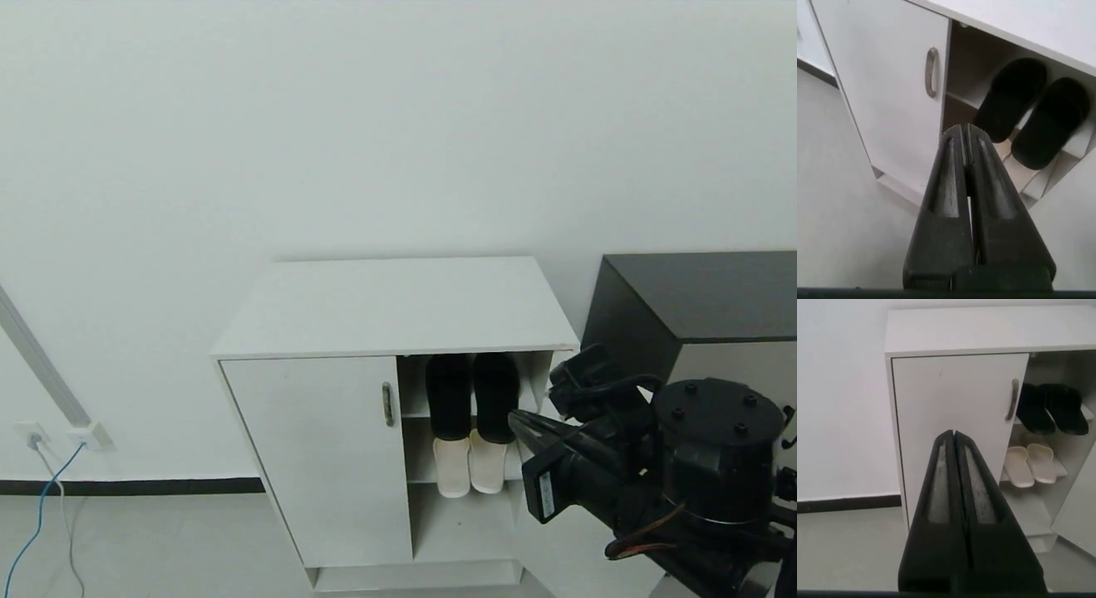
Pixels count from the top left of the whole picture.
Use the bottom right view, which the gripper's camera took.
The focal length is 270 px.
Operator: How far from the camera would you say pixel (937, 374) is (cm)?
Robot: It's 56.9 centimetres away.
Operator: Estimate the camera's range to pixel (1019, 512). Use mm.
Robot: Roughly 1147 millimetres.
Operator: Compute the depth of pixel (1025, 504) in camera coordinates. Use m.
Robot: 1.180 metres from the camera.
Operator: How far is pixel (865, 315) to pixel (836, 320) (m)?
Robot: Roughly 0.086 metres in a straight line.
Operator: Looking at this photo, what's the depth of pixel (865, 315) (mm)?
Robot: Roughly 777 millimetres from the viewpoint.
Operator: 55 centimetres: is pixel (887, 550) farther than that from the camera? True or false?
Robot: True
